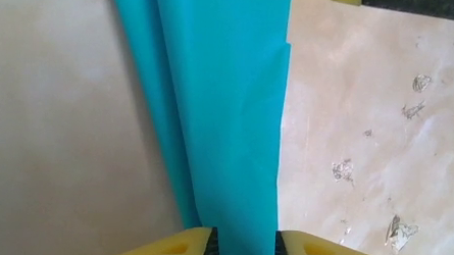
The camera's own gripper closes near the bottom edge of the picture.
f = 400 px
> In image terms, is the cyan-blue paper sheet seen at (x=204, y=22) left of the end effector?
Yes.
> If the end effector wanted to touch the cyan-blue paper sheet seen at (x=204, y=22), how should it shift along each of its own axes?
10 mm to the left, 47 mm up, 24 mm forward.
